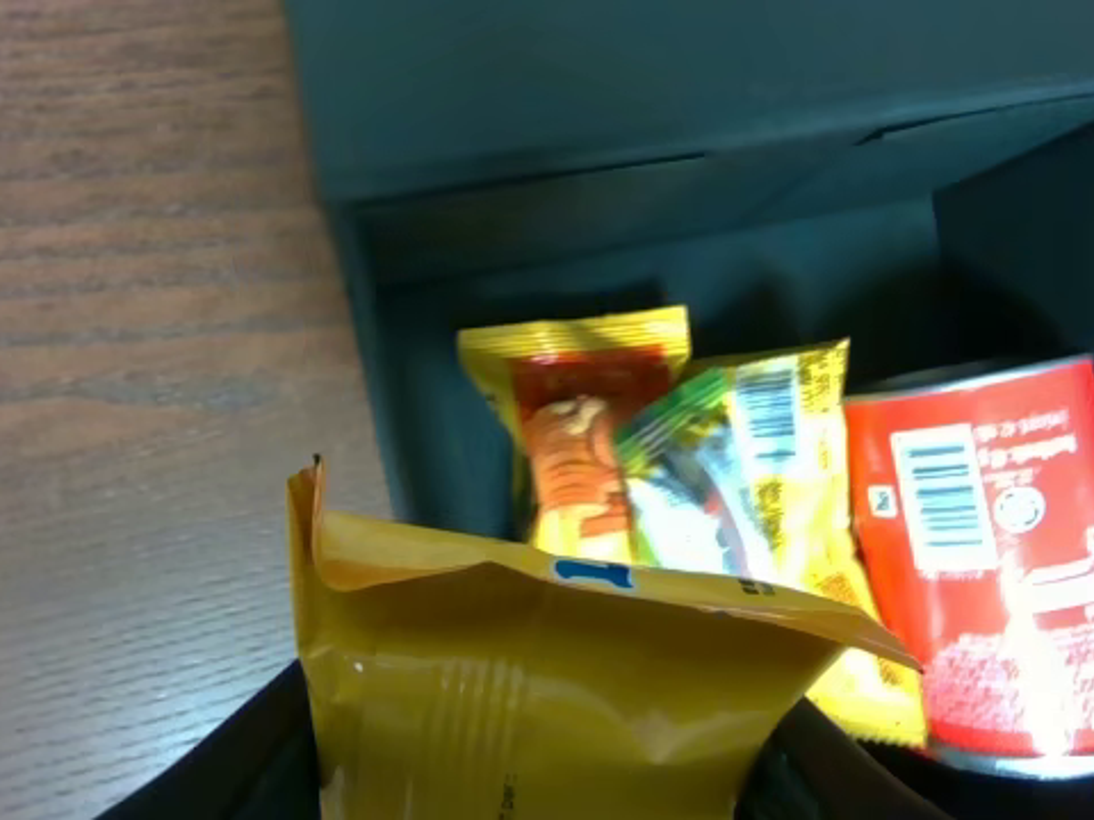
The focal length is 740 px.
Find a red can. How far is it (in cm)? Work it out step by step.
Position in the image: (985, 490)
Endpoints: (961, 379), (1045, 778)
Span in pixels = √((1045 − 961)² + (778 − 379)²) = 408 px
Physical span ≈ 10.0 cm
Depth = focal length × physical span / span in pixels = 740 × 10.0 / 408 = 18.1 cm
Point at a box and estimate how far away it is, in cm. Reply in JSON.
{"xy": [874, 171], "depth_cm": 19.4}
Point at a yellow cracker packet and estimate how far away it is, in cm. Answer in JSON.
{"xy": [787, 386], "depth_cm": 19.5}
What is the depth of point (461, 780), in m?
0.069
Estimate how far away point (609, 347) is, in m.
0.205
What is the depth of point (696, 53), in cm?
14.8
